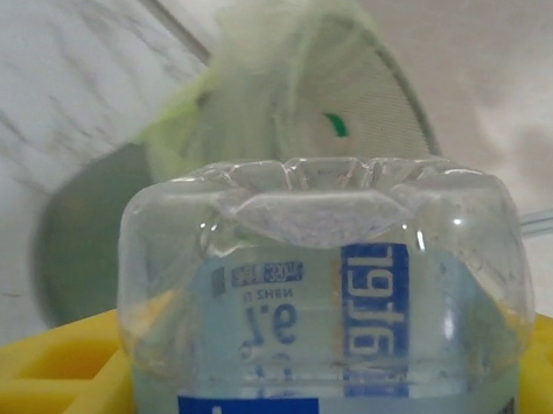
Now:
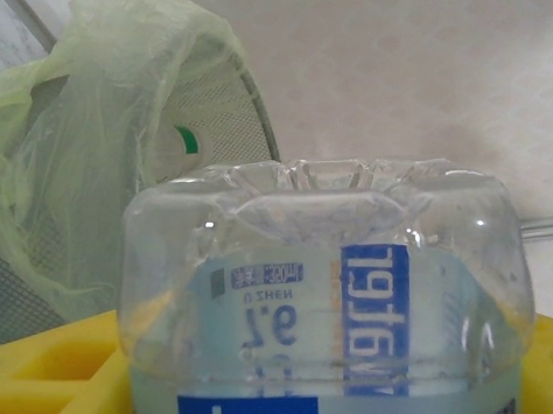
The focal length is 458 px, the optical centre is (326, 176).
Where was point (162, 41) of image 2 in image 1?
[288, 25]
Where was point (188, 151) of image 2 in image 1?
[338, 134]
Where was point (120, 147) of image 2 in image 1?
[264, 128]
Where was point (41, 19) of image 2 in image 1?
[206, 47]
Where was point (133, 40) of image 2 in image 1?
[263, 31]
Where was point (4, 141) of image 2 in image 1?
[180, 144]
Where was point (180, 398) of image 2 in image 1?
on the gripper
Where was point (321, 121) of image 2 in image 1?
[474, 88]
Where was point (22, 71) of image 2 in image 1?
[189, 85]
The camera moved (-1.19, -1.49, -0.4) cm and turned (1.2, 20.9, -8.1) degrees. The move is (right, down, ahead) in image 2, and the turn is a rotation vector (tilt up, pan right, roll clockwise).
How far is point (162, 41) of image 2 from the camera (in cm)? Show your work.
Same point in image 1: (288, 25)
Lens distortion: small
Without the rotation = (288, 25) rotated by (-1.2, -20.9, 8.1) degrees = (132, 5)
Shift in y = 5 - 41 = -36 px
Pixels from centre = 5 - 176 = -171 px
Depth = (focal length * move down - pixels from centre * move ahead) / shift = (458 * (-1.49) - (-171) * (-0.4)) / (-36) = (-682.42 - 68.4) / (-36) = -750.82 / (-36) = 20.9 cm
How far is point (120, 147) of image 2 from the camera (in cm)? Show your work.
Same point in image 1: (264, 128)
Lens distortion: small
Without the rotation = (264, 128) rotated by (-1.2, -20.9, 8.1) degrees = (85, 110)
Shift in y = 110 - 147 = -37 px
Pixels from centre = 110 - 176 = -66 px
Depth = (focal length * move down - pixels from centre * move ahead) / shift = (458 * (-1.49) - (-66) * (-0.4)) / (-37) = (-682.42 - 26.4) / (-37) = -708.82 / (-37) = 19.2 cm
